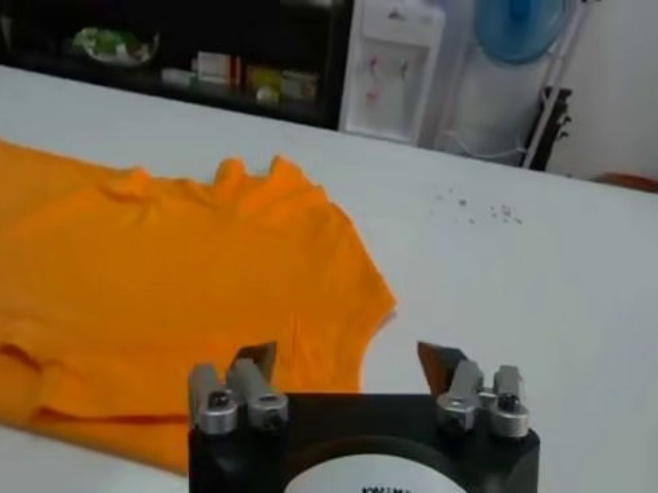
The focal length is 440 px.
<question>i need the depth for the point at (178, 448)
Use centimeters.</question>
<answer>26.1 centimeters.</answer>
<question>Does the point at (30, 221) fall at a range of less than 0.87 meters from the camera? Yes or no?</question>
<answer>Yes.</answer>
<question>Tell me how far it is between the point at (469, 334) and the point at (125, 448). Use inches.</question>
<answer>10.5 inches.</answer>
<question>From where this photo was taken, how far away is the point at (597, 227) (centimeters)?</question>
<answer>54.6 centimeters.</answer>
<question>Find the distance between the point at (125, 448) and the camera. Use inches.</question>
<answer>10.1 inches.</answer>
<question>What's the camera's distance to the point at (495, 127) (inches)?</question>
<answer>74.1 inches.</answer>
